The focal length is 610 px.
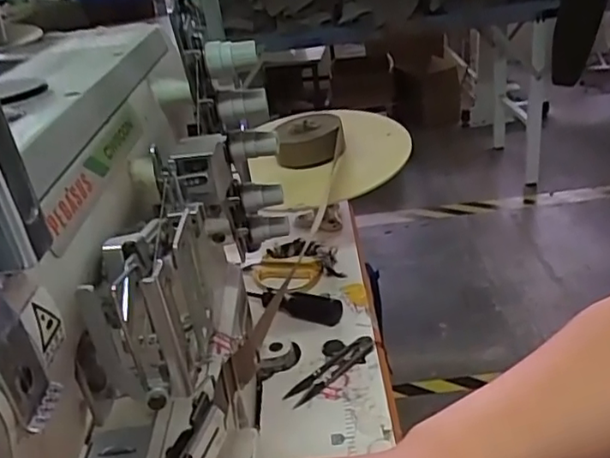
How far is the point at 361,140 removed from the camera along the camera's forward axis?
2.483 ft

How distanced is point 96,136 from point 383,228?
1976mm

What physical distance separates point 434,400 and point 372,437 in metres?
1.099

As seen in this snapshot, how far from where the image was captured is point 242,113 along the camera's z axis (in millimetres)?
402

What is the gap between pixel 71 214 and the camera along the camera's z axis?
24.1cm

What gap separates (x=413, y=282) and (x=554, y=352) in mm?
1552

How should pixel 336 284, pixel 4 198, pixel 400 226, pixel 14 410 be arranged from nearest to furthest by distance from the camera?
pixel 4 198
pixel 14 410
pixel 336 284
pixel 400 226

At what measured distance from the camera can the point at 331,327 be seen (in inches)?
23.90

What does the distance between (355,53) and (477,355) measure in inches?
42.93

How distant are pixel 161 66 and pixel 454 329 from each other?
1.518 meters

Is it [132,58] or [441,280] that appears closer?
[132,58]

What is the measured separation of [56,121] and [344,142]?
0.519 meters

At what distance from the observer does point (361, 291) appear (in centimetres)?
65.8

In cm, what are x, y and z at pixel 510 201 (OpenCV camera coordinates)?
(84.8, -11.1, 247.3)

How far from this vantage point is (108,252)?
0.246 meters

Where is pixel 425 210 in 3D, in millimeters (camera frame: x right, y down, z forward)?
(460, -70, 2295)

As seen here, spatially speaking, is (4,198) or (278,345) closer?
(4,198)

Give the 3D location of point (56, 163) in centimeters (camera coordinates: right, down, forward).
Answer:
(-9.9, -2.6, 24.4)

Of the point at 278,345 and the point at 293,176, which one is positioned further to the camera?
the point at 293,176

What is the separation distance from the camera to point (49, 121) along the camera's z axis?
0.255 m

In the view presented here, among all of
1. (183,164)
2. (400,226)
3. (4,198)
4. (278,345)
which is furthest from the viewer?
(400,226)

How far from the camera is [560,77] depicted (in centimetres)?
235.5

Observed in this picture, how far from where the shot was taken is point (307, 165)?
724mm
